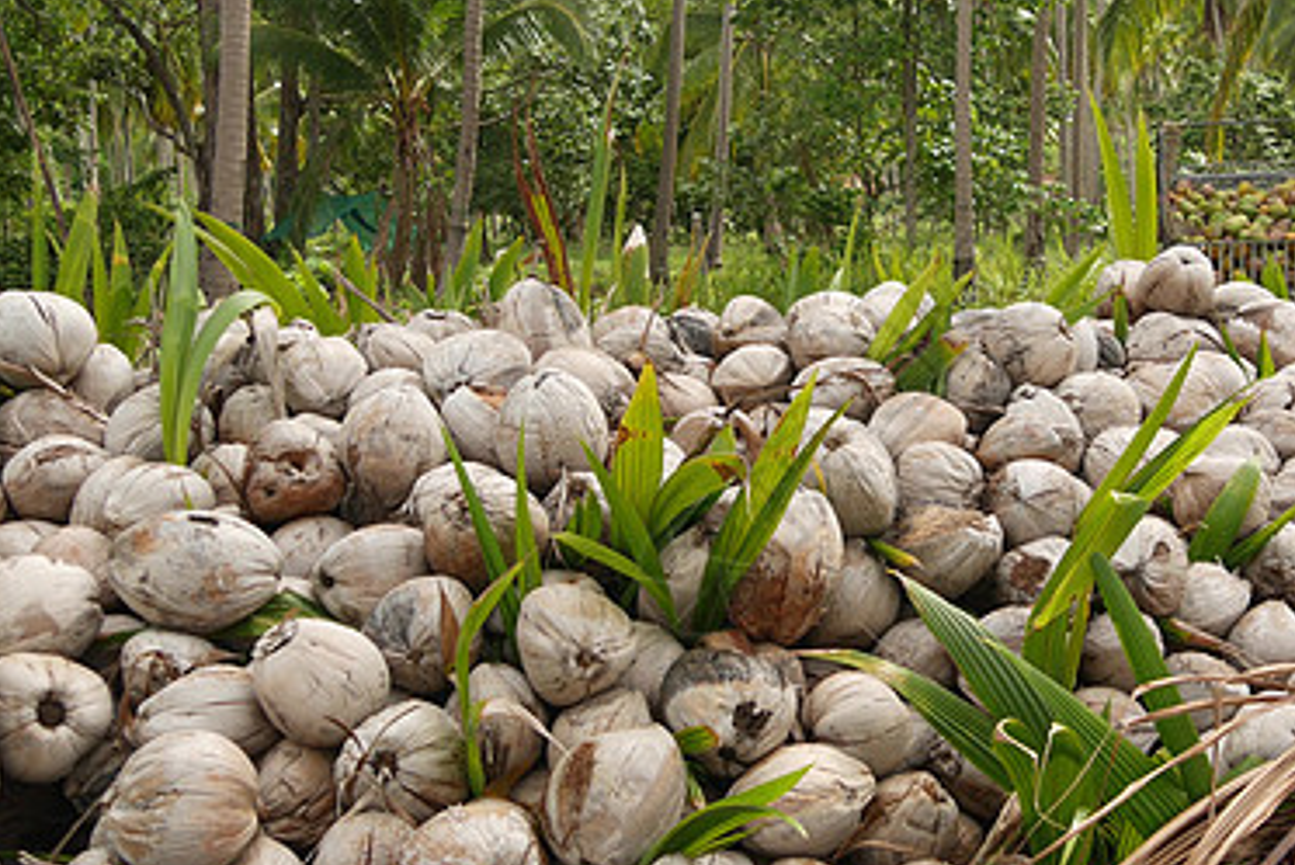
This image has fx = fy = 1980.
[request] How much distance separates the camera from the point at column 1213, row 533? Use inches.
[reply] Roughly 116.2 inches from the viewpoint.
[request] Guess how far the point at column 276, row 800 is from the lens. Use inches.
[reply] 107.6 inches.
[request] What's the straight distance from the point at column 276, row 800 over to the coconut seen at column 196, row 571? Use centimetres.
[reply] 34.2 centimetres
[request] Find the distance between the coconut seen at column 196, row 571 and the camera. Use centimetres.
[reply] 278.7 centimetres from the camera.
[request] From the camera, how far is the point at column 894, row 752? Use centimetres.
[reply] Approximately 281.2 centimetres.
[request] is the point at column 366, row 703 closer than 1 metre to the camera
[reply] no
